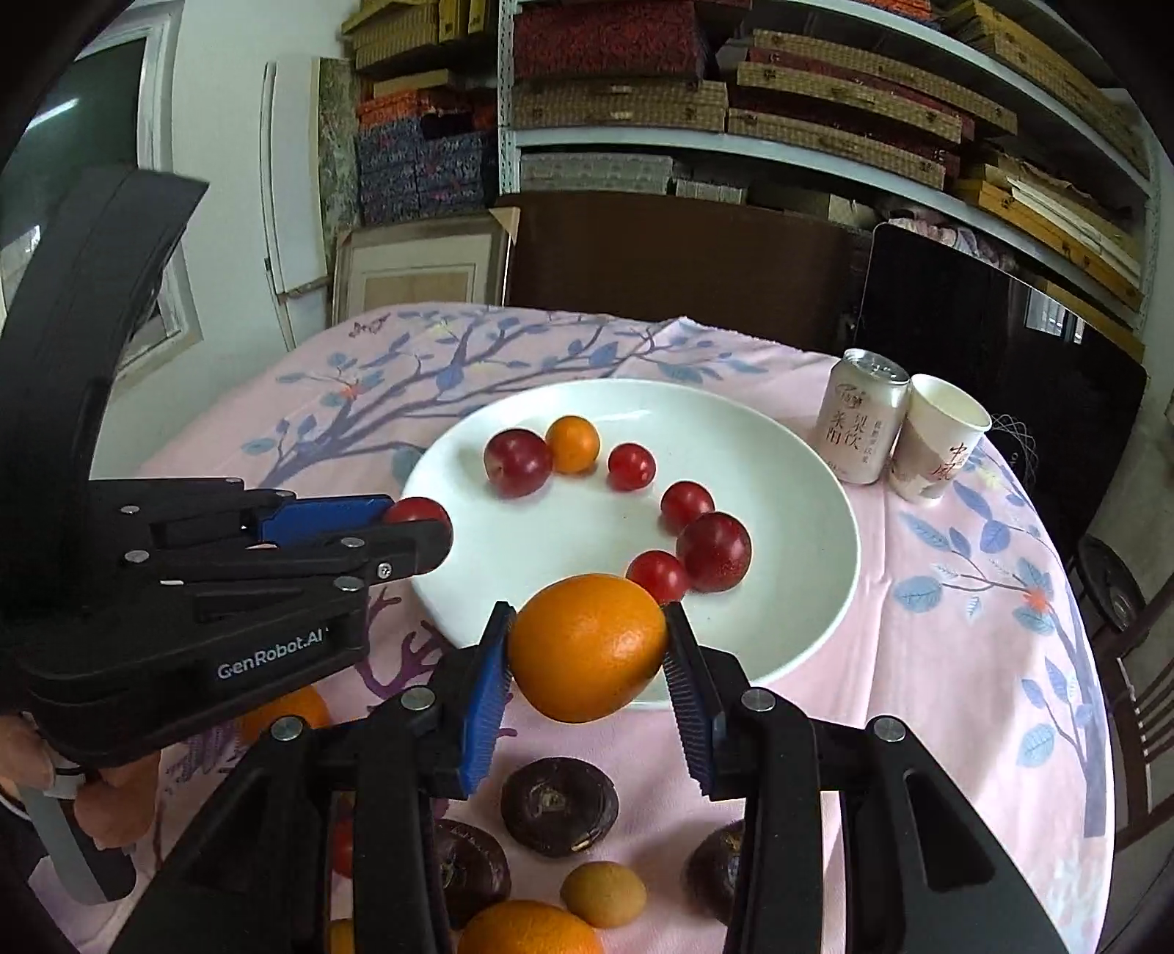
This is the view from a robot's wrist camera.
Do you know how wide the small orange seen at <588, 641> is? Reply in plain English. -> In reality, the small orange seen at <588, 641> is 3.9 cm wide.
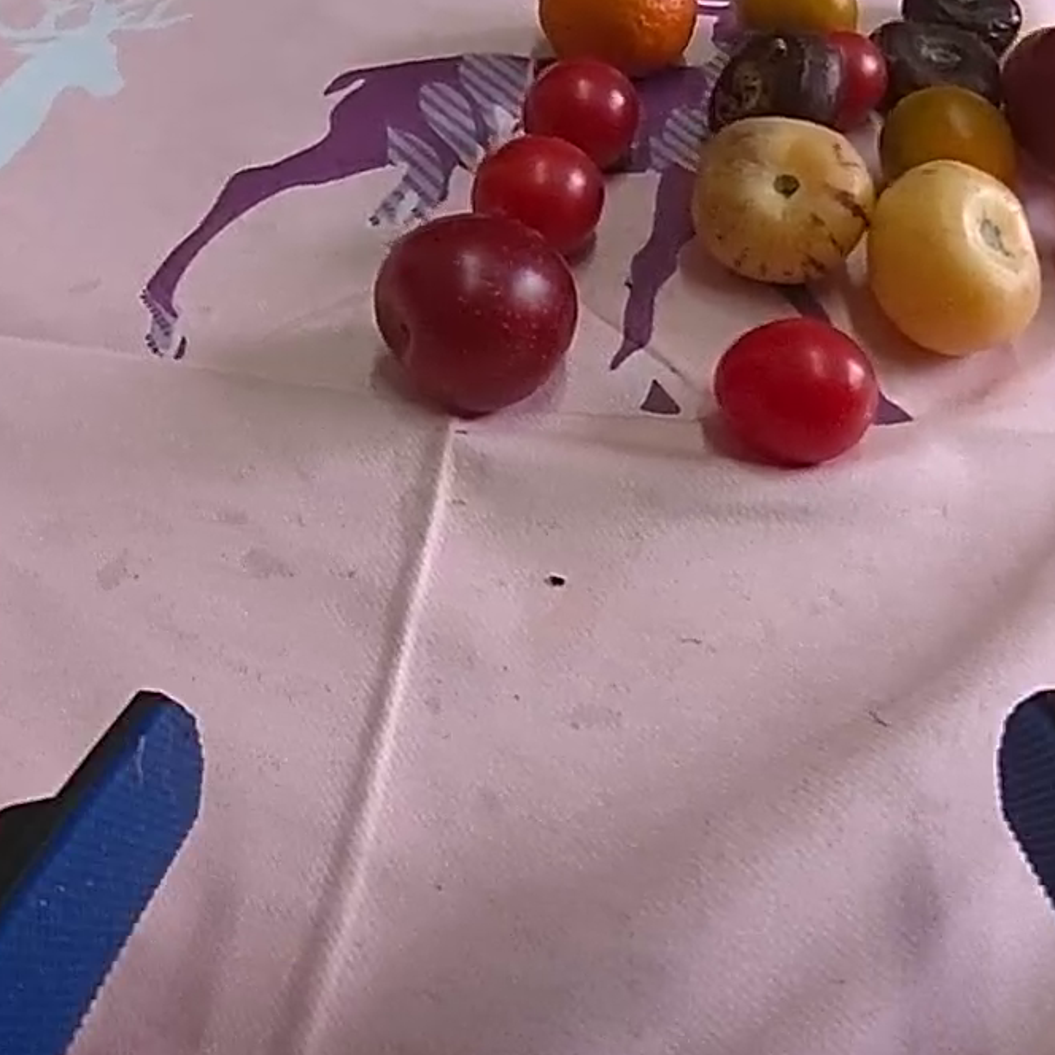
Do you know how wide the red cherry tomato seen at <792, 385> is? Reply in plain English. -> In reality, the red cherry tomato seen at <792, 385> is 3.0 cm wide.
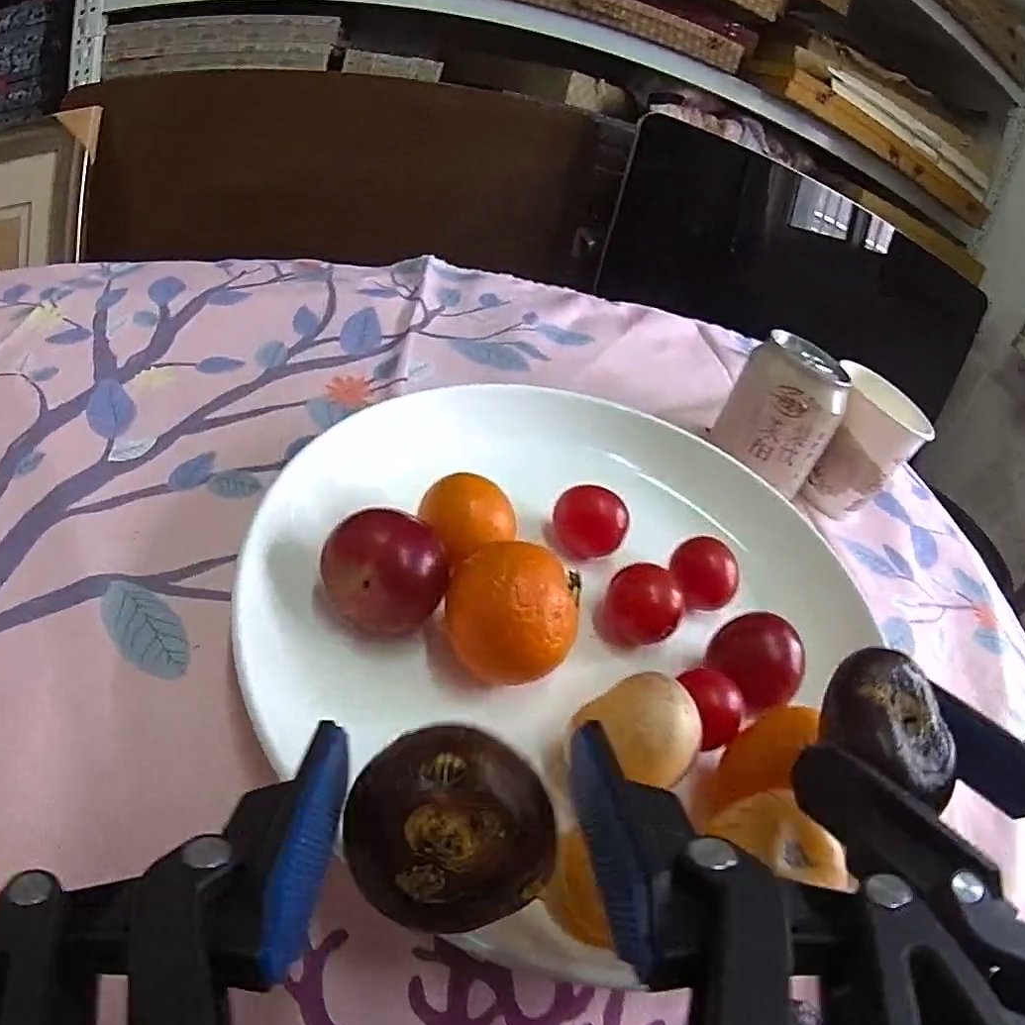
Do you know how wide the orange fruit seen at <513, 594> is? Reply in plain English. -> In reality, the orange fruit seen at <513, 594> is 4.0 cm wide.
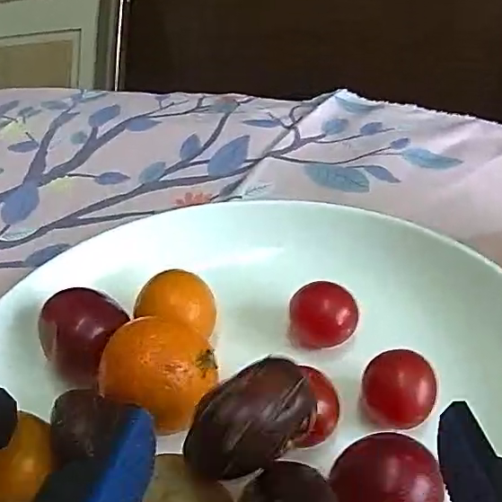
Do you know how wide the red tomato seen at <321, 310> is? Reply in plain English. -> In reality, the red tomato seen at <321, 310> is 3.0 cm wide.
